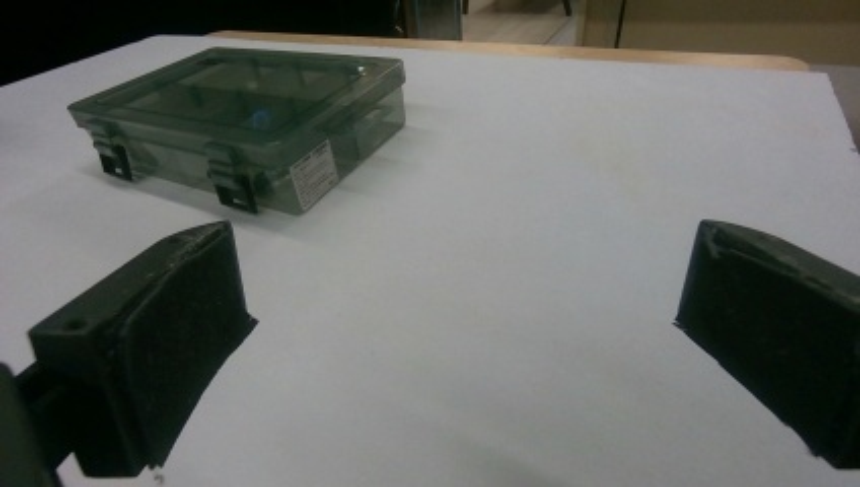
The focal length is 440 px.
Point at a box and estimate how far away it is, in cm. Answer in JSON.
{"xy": [252, 124], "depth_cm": 25.6}
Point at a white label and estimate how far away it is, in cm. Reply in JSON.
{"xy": [315, 177], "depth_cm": 25.8}
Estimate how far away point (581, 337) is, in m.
0.17
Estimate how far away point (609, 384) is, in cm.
15.4
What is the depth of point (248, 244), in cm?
24.1
